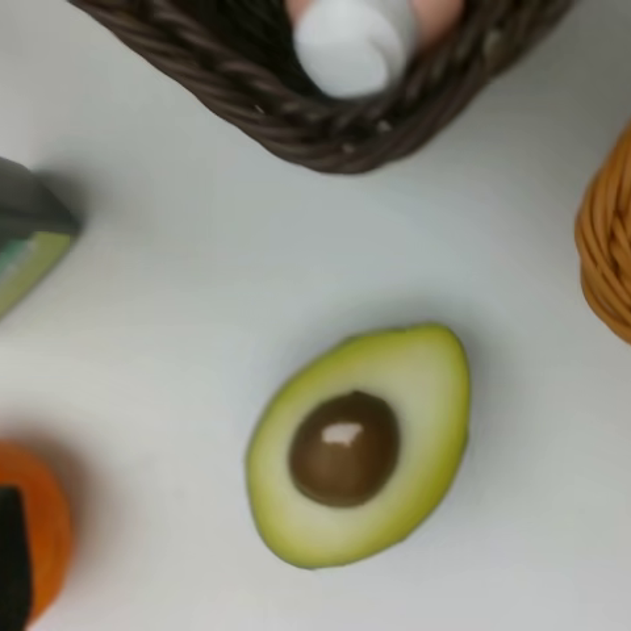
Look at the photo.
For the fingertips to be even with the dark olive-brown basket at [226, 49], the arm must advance 11.7 centimetres.
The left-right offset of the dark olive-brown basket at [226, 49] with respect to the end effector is 2.8 centimetres to the left.
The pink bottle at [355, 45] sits 12.8 centimetres from the gripper's fingertips.
